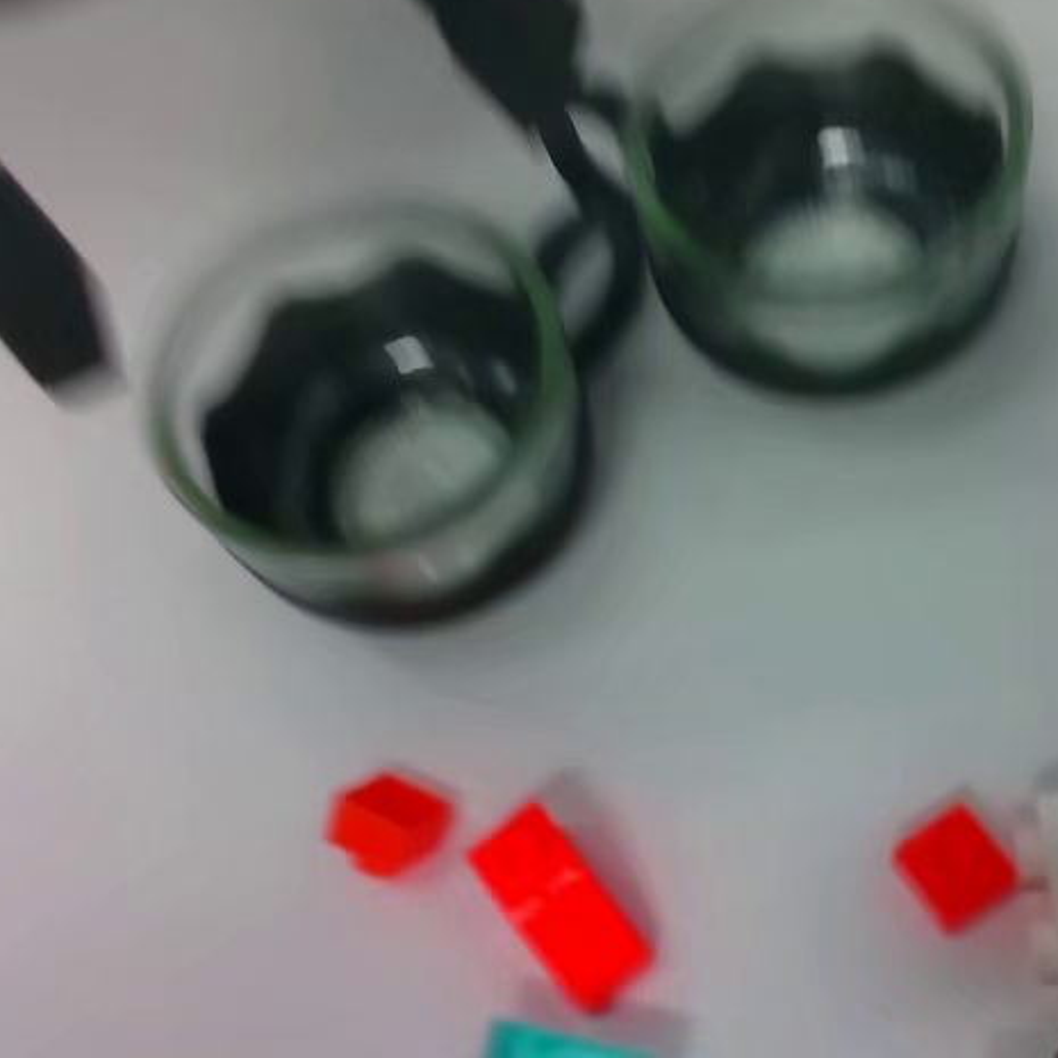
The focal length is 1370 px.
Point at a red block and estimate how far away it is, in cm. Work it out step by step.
Position in the image: (531, 863)
Endpoints: (502, 829), (620, 988)
Span in pixels = √((620 − 502)² + (988 − 829)²) = 198 px
Real span ≈ 3.4 cm
Distance = focal length × real span ÷ span in pixels = 1370 × 3.4 ÷ 198 = 23.5 cm
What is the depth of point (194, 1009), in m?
0.253
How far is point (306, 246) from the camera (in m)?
0.268
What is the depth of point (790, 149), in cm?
30.7
